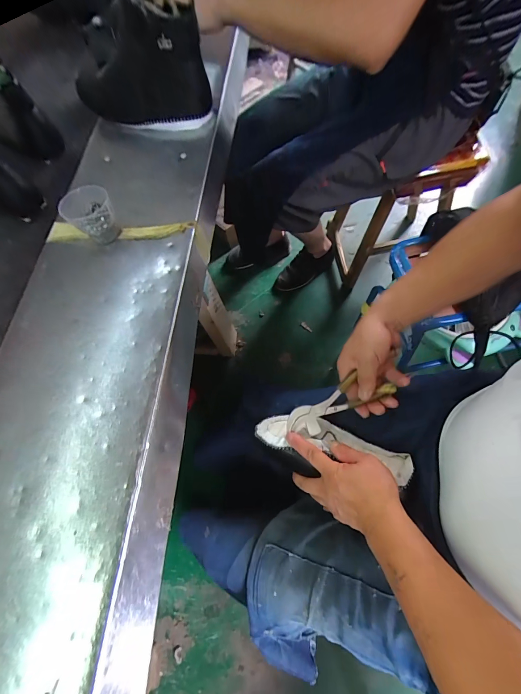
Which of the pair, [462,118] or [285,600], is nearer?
[285,600]

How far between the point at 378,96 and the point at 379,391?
647 millimetres

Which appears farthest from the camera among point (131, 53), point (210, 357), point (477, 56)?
point (210, 357)

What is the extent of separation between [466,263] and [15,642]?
606 mm

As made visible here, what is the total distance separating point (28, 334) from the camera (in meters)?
0.420

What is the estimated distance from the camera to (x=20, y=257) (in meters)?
0.550

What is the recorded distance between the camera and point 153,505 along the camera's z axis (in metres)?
0.315

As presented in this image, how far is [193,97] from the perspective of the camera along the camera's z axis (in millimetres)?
566

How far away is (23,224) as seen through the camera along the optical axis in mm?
587

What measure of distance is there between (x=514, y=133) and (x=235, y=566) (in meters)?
2.415

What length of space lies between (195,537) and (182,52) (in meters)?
0.725

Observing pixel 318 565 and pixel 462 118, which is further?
pixel 462 118

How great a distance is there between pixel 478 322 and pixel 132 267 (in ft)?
1.999

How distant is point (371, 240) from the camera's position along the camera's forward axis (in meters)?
1.062

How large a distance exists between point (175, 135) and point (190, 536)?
68.9 cm

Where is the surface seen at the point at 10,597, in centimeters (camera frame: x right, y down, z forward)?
(-23.3, 23.8, 28.1)

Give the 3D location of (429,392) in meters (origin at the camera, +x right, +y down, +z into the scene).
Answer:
(0.250, 0.070, 0.421)

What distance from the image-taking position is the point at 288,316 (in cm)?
124.7

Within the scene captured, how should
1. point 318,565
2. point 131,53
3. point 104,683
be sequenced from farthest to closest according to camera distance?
point 131,53, point 318,565, point 104,683

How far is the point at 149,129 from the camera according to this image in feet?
1.938

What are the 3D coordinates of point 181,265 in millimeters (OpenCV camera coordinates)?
(-102, -103, 427)

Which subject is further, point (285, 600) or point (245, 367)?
point (245, 367)

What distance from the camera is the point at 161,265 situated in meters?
0.438
